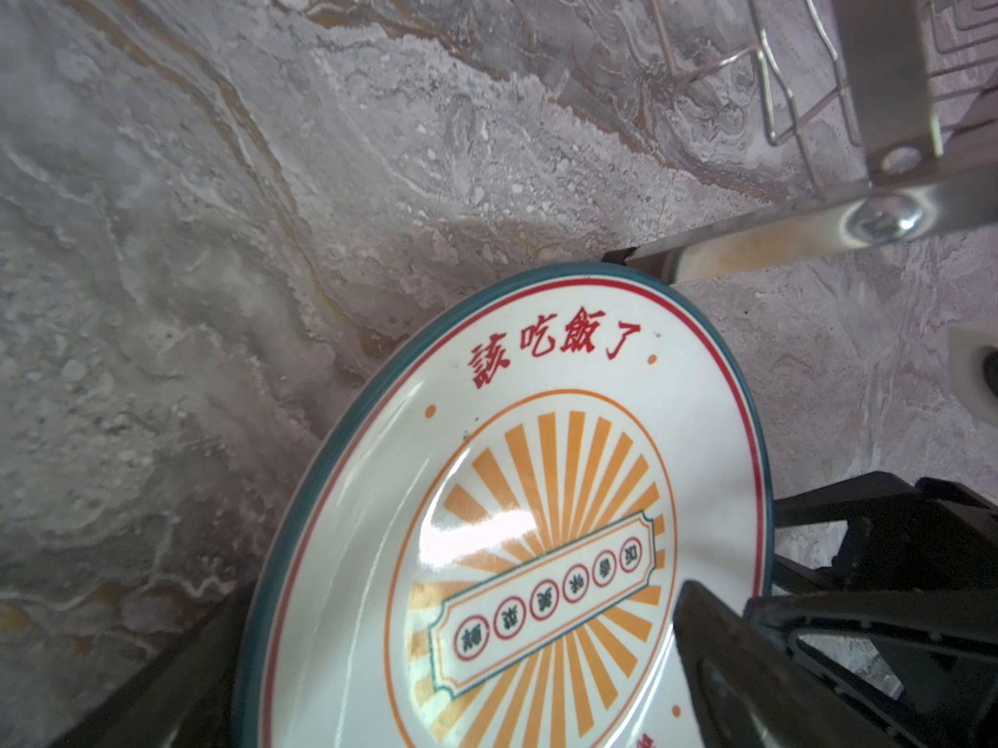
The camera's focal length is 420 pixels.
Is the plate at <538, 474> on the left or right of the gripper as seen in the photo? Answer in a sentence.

The lateral correction needed for the plate at <538, 474> is to the right.

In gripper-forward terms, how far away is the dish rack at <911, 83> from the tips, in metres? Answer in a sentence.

For the fingertips to be even with the dish rack at <911, 83>, the arm must advance 0.038 metres.

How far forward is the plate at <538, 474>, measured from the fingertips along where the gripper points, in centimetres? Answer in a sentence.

The forward offset of the plate at <538, 474> from the gripper's fingertips along the gripper's pointing direction is 4.6 centimetres.

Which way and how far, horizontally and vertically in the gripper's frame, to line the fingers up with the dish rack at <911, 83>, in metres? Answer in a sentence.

The in-plane displacement from the gripper axis to the dish rack at <911, 83> amounts to 0.091 metres to the right and 0.097 metres up.

